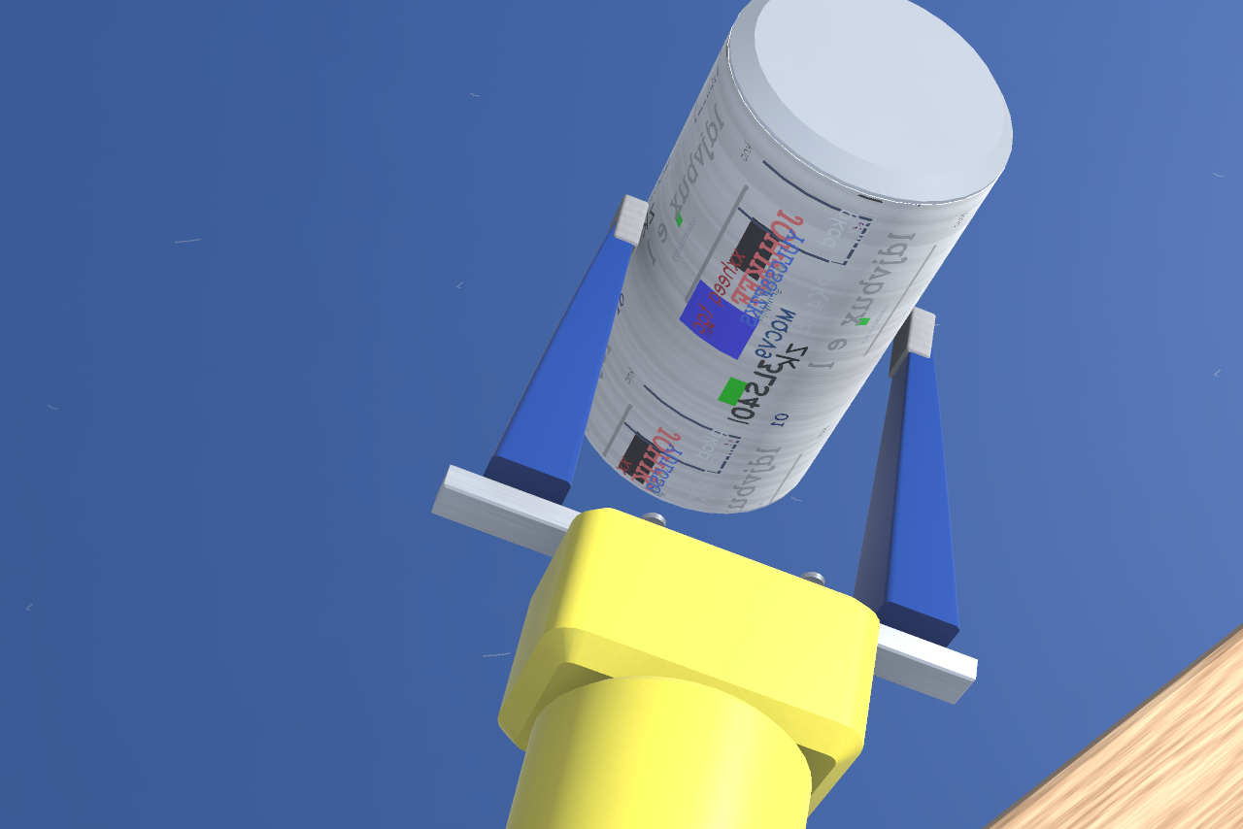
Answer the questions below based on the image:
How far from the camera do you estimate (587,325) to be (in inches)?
18.15

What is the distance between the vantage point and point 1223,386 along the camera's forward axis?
4.530 feet

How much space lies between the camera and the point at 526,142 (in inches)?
56.87

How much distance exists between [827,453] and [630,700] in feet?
3.31

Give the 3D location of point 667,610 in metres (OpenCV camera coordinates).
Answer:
(0.009, 0.037, 0.404)

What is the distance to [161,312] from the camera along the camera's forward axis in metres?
1.44

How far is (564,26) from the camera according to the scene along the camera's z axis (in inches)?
57.46

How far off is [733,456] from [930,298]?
0.92 metres

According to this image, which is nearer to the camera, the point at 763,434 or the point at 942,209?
the point at 942,209

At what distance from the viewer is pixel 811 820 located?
134.2cm

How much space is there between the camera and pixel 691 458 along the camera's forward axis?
0.51 metres

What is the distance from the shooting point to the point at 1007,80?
1.43m

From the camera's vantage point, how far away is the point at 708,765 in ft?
1.24

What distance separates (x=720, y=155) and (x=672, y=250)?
31 mm

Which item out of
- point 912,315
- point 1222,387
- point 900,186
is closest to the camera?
point 900,186

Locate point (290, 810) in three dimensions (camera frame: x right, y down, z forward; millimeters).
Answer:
(-210, 251, 1364)

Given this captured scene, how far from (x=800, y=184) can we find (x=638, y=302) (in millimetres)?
65

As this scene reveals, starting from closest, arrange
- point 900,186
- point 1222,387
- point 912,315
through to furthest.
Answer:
point 900,186, point 912,315, point 1222,387

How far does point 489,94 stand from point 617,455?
96.2 centimetres

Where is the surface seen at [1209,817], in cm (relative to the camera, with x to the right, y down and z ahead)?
(16.5, 11.3, 60.3)

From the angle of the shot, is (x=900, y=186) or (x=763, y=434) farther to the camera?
(x=763, y=434)

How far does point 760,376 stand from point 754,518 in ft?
2.96

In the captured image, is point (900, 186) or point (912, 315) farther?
point (912, 315)
